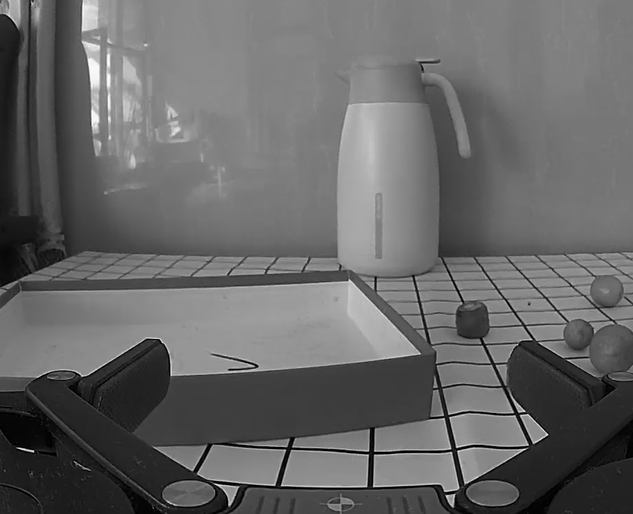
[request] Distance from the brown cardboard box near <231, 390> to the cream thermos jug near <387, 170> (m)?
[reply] 0.396 m
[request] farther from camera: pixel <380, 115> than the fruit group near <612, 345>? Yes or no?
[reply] yes
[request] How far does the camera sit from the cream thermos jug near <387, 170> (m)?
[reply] 0.611 m
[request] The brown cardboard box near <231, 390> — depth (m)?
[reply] 0.285 m
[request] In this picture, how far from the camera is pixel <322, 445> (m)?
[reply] 0.292 m
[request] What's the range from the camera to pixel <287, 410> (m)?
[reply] 0.294 m
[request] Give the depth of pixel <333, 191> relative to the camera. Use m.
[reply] 0.768 m
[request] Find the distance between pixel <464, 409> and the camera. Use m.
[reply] 0.320 m
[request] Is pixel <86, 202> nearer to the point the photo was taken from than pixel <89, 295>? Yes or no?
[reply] no
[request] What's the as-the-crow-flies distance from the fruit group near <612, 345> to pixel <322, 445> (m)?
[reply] 0.218 m
